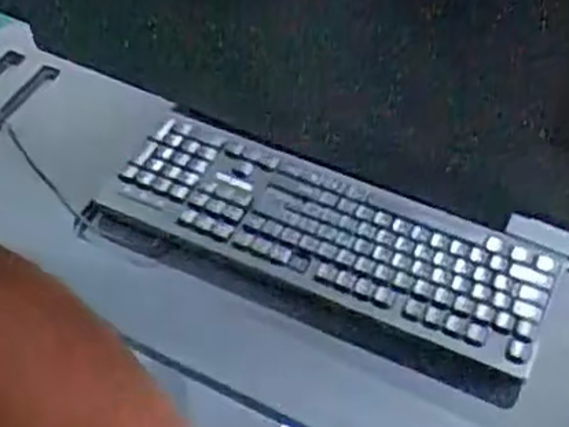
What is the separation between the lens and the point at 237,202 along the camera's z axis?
2.670 feet

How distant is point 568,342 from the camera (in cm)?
73.7

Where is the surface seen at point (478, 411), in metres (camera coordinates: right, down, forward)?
(0.158, 0.161, 0.708)

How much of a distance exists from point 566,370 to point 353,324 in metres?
0.179

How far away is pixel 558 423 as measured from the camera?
27.20 inches

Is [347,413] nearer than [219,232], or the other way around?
[347,413]

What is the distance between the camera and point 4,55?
0.975m

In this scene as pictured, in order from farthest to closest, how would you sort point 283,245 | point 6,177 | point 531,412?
point 6,177, point 283,245, point 531,412

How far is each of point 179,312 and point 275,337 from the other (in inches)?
3.87

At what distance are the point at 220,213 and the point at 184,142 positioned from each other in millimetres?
85

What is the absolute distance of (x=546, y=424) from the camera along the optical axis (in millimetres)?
692

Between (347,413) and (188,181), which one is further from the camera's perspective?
(188,181)

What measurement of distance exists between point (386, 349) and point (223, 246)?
0.174 m

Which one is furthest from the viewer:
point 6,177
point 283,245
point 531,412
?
point 6,177

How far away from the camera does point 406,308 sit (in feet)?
2.442

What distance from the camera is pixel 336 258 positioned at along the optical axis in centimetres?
77.4

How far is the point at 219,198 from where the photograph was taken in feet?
2.683

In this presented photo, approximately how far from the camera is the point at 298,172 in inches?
31.90

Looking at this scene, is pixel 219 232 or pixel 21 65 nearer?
pixel 219 232

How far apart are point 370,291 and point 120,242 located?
9.60 inches

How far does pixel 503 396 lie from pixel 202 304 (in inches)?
10.67

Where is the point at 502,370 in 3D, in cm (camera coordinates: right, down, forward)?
(17.8, 12.9, 71.4)

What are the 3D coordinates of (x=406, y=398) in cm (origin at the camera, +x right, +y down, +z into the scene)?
(10.0, 15.3, 71.5)
